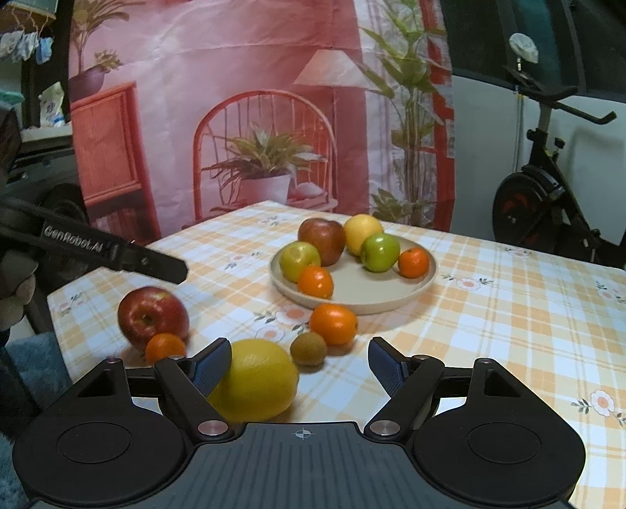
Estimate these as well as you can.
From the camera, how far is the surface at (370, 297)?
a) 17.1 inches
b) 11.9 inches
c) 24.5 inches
b) 11.9 inches
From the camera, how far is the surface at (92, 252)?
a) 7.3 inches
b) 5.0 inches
b) 5.0 inches
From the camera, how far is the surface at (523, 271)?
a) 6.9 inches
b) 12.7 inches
b) 12.7 inches
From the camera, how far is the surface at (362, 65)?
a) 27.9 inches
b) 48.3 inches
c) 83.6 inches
a) 27.9 inches
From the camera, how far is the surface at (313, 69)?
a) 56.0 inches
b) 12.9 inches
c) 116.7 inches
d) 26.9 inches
d) 26.9 inches
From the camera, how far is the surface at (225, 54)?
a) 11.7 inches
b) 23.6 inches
b) 23.6 inches
